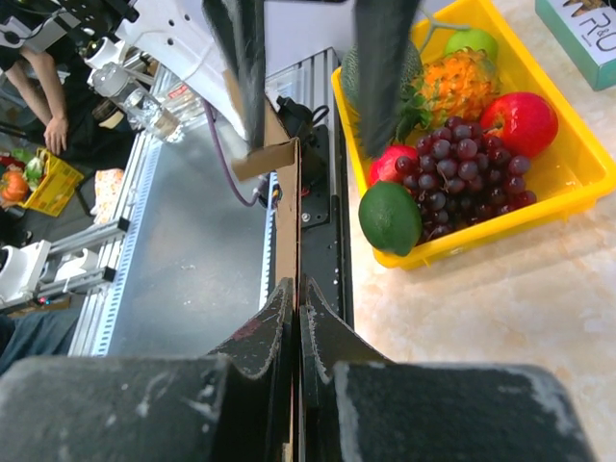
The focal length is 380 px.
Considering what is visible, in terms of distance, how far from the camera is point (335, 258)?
53.4cm

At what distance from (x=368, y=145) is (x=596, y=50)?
1.553 ft

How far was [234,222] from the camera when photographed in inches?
26.41

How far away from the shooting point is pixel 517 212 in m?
0.376

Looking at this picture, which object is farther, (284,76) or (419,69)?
(284,76)

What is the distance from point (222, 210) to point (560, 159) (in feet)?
1.730

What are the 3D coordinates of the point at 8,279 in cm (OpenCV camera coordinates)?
(-69.1, 10.5, 85.9)

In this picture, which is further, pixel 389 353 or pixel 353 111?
pixel 353 111

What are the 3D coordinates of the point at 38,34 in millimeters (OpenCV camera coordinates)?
(-526, -391, 730)

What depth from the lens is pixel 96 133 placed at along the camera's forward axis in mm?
1587

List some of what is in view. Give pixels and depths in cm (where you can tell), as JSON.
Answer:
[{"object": "red apple", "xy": [520, 120], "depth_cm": 39.8}, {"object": "sheet", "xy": [286, 221]}]

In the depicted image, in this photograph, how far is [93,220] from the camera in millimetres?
2695

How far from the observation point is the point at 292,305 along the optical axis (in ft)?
0.367

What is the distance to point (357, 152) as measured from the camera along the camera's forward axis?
0.516 metres

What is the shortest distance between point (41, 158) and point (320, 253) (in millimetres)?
3259

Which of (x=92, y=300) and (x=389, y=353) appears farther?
(x=92, y=300)

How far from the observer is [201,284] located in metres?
0.643

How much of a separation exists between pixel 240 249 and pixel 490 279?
38.4 cm
